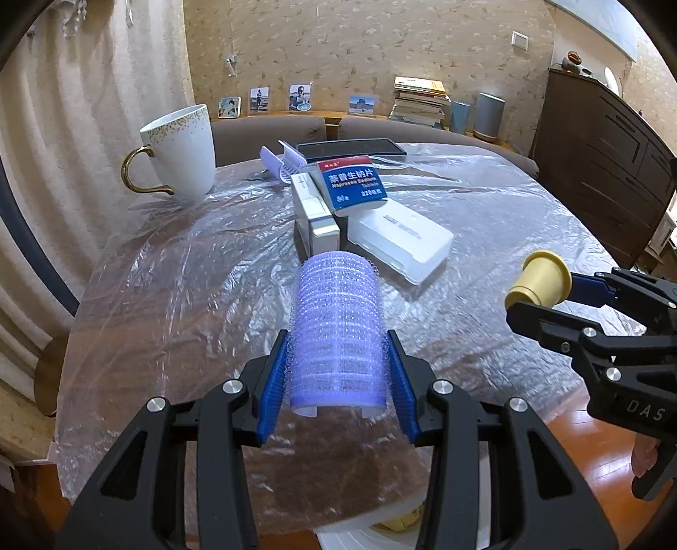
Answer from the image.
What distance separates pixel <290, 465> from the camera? Maybe 0.116 metres.
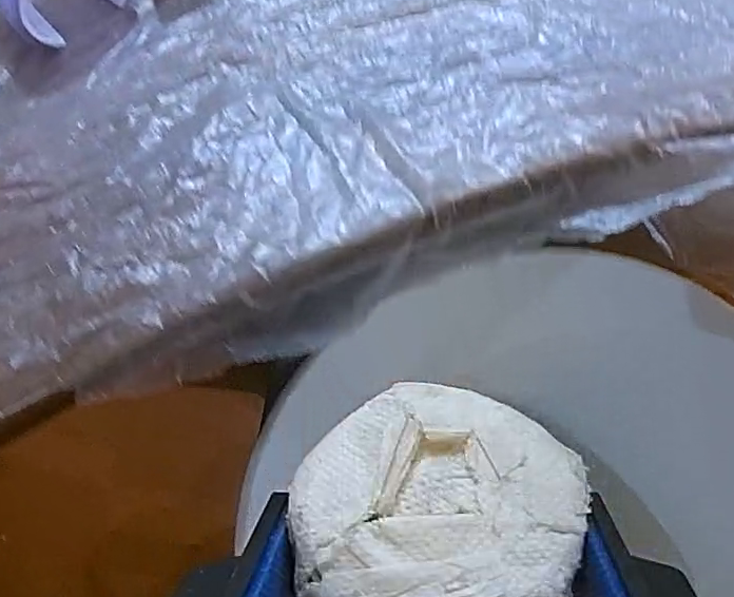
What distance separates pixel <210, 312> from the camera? Maybe 0.126 metres.
